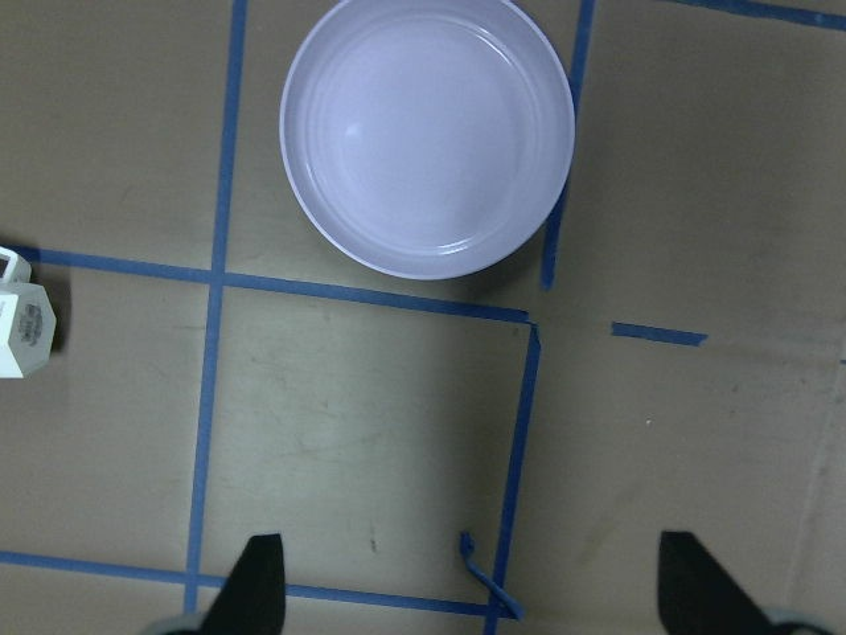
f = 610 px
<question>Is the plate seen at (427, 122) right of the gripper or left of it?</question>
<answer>Left.</answer>
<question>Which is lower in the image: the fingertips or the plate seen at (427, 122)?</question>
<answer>The fingertips.</answer>
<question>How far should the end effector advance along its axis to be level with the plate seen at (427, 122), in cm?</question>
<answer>29.2 cm.</answer>
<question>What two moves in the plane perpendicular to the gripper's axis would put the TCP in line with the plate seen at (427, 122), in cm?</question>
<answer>1.2 cm left; 16.8 cm up.</answer>
